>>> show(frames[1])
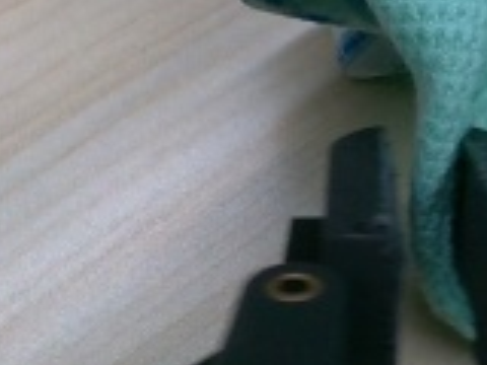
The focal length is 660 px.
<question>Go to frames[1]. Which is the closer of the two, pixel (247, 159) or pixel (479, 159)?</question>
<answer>pixel (479, 159)</answer>
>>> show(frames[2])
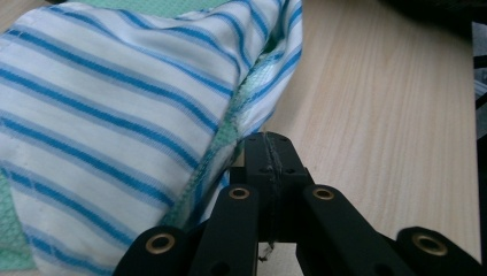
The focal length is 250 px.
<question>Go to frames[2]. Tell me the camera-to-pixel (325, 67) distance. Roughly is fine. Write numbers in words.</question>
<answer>sixteen centimetres</answer>
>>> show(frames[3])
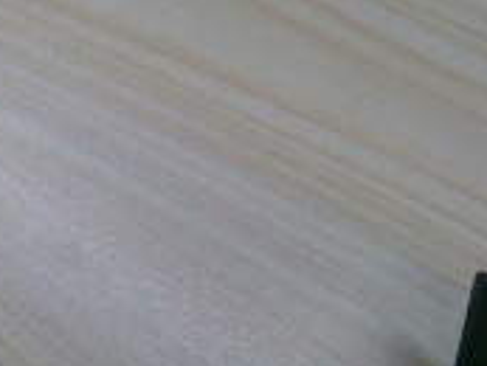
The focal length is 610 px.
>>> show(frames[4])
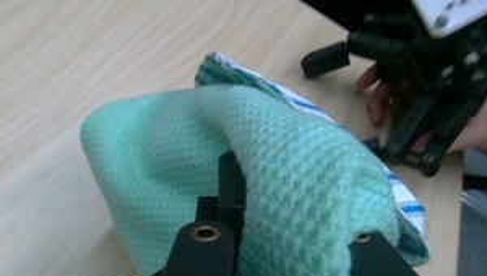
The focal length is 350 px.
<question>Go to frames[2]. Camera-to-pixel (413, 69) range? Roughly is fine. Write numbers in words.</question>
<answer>seventeen centimetres</answer>
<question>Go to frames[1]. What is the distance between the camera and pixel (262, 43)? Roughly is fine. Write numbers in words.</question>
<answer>fourteen centimetres</answer>
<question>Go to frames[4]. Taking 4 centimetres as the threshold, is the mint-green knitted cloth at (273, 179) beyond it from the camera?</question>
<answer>yep</answer>
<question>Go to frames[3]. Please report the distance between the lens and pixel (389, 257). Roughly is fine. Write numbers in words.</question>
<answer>twelve centimetres</answer>
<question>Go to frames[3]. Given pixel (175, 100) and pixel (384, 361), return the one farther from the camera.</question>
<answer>pixel (175, 100)</answer>
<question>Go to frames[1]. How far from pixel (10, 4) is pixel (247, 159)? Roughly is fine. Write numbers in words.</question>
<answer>six centimetres</answer>
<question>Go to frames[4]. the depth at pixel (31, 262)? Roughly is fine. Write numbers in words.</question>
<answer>sixteen centimetres</answer>
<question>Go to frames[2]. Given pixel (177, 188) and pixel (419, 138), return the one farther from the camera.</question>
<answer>pixel (419, 138)</answer>
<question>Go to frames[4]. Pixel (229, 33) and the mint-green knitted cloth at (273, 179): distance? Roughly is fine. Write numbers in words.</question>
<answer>twenty-seven centimetres</answer>
